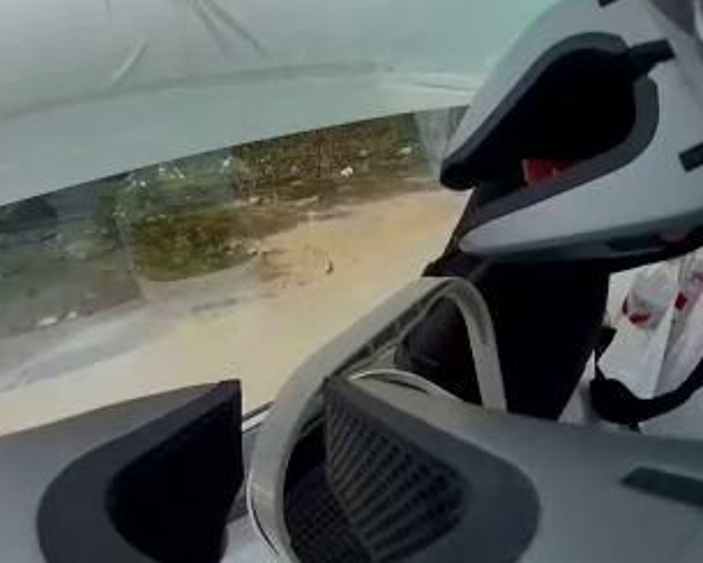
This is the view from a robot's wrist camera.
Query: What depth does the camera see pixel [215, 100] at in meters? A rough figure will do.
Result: 0.18 m
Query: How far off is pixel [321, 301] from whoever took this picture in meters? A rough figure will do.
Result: 0.85 m
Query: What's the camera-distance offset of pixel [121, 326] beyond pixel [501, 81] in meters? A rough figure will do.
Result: 0.47 m
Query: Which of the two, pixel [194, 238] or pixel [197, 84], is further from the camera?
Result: pixel [194, 238]
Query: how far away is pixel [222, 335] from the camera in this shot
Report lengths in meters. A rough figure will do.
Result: 0.66 m
